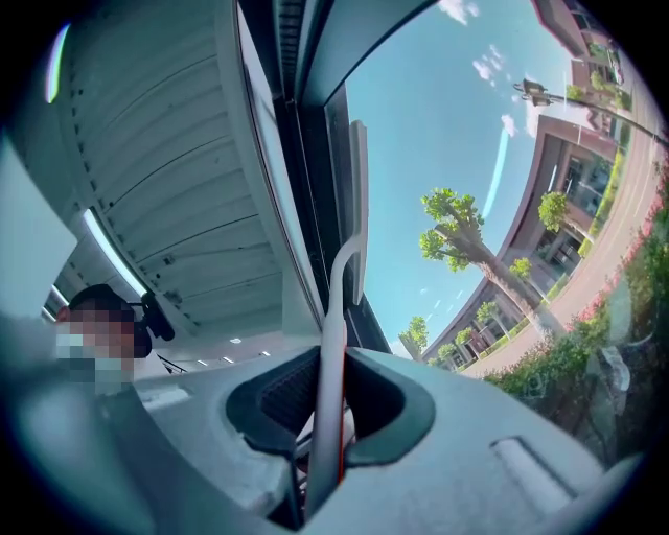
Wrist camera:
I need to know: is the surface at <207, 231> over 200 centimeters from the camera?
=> No
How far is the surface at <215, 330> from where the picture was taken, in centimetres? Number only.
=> 207.2
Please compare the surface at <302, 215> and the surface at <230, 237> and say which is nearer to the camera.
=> surface at <302, 215>
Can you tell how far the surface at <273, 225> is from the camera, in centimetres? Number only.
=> 115.6
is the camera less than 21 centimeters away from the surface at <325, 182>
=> No
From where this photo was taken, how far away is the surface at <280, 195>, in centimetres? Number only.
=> 31.8
